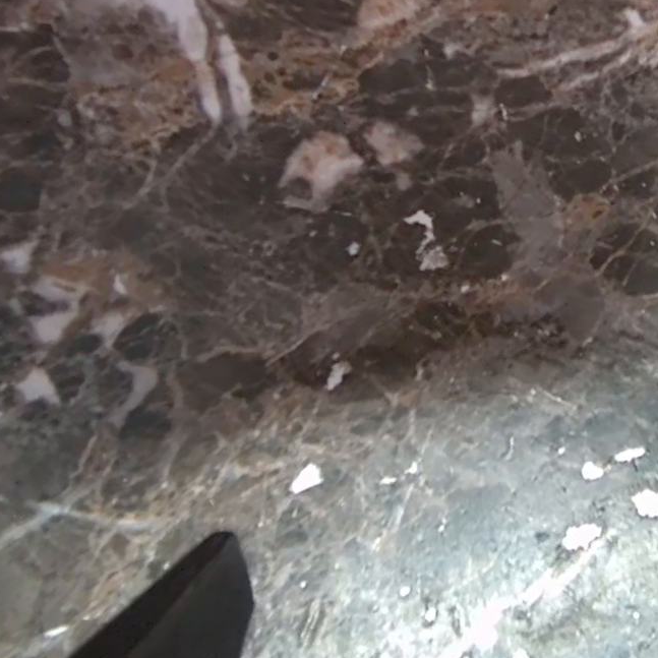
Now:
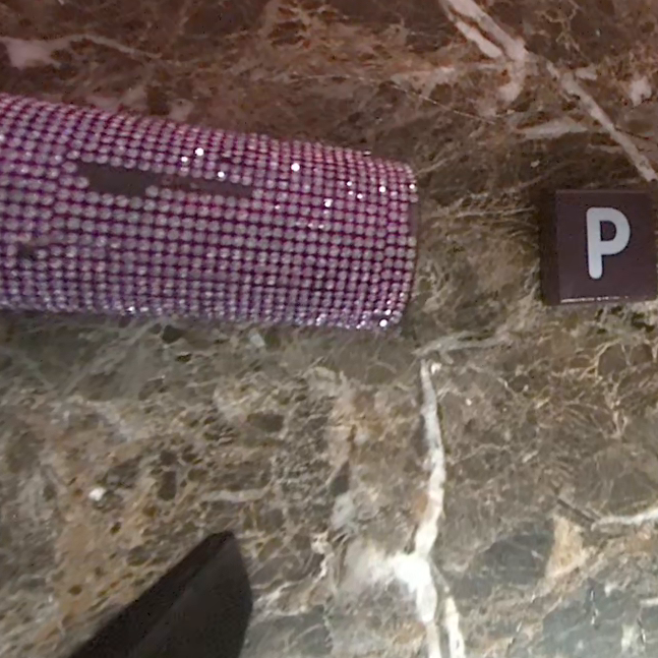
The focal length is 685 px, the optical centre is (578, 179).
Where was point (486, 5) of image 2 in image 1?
out of view
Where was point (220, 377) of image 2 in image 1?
out of view
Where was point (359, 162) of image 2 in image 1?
out of view
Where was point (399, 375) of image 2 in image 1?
out of view
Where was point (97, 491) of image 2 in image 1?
out of view
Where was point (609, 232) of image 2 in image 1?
out of view
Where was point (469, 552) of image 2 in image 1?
out of view
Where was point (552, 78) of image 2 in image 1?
out of view
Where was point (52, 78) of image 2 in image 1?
out of view
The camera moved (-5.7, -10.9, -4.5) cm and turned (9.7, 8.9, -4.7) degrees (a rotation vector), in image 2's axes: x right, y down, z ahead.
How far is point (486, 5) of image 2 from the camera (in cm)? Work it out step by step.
Match in image 1: out of view, so can't triangulate
Depth by eye ≈ 19.7 cm
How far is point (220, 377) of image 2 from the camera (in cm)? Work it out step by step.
Match in image 1: out of view, so can't triangulate
Depth by eye ≈ 15.9 cm
